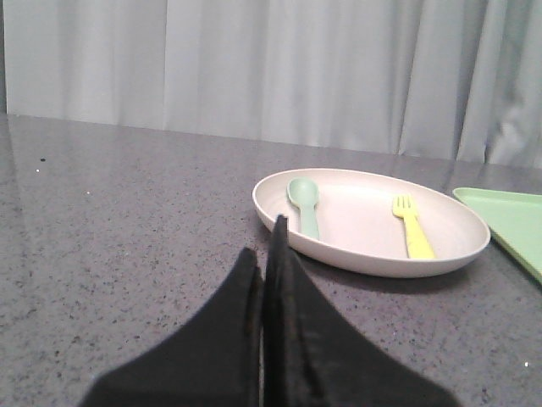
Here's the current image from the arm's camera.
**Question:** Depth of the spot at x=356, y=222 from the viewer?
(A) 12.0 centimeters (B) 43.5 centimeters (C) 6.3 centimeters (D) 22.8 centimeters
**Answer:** B

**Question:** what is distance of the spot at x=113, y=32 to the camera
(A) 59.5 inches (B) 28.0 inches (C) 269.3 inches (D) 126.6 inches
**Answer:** B

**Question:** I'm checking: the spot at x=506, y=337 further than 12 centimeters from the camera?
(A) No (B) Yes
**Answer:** B

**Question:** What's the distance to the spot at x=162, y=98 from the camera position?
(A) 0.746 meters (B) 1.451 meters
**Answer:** A

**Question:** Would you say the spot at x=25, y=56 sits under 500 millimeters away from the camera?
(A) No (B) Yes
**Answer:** A

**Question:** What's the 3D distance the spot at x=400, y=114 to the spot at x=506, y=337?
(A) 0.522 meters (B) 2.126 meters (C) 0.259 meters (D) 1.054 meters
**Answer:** A

